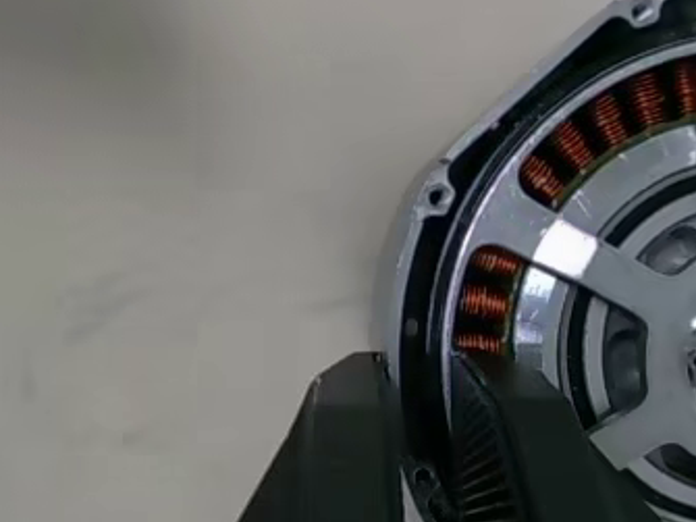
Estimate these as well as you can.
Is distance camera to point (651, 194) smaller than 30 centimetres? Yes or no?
yes
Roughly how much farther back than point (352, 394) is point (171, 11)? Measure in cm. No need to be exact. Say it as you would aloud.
five centimetres
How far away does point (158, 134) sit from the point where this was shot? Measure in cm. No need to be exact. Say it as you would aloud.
thirteen centimetres
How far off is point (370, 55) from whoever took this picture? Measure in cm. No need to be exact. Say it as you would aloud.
thirteen centimetres
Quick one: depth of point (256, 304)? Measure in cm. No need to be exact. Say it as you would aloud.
thirteen centimetres
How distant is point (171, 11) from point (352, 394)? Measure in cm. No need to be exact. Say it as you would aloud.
eight centimetres
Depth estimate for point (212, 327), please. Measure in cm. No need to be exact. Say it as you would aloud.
thirteen centimetres
